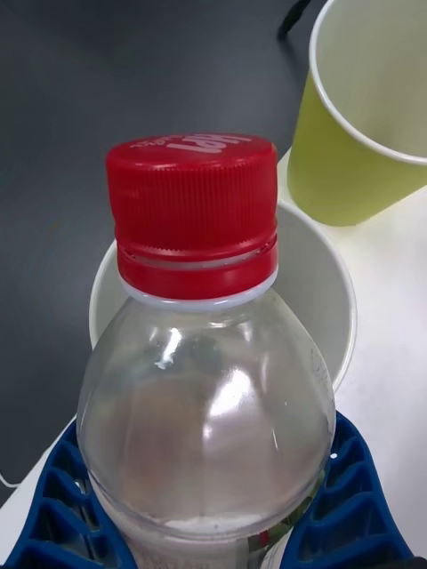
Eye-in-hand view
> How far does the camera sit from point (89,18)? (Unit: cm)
Roughly 145 cm from the viewpoint.
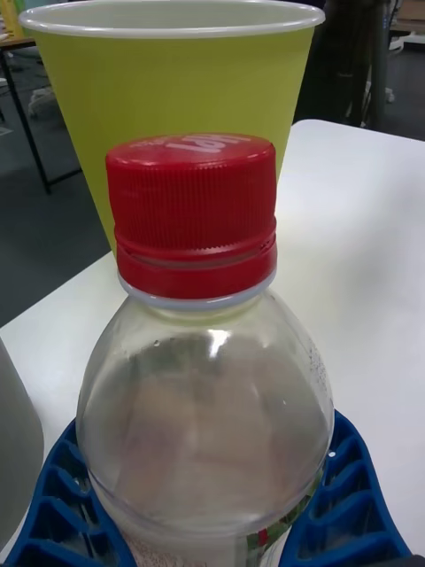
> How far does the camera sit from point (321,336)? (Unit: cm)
Roughly 32 cm from the viewpoint.
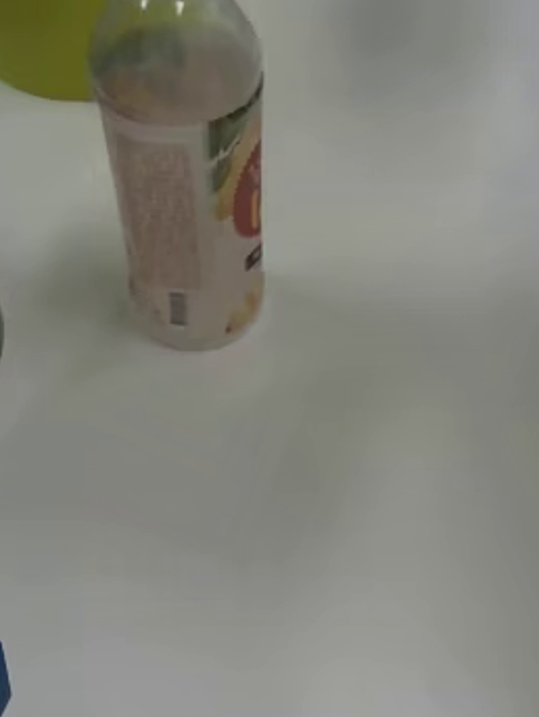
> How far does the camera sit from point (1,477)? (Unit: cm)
Roughly 39 cm from the viewpoint.
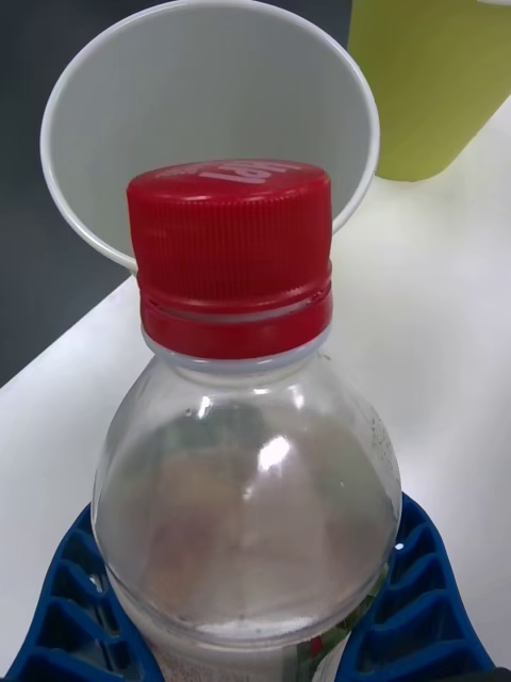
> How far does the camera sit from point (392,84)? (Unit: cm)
Roughly 39 cm from the viewpoint.
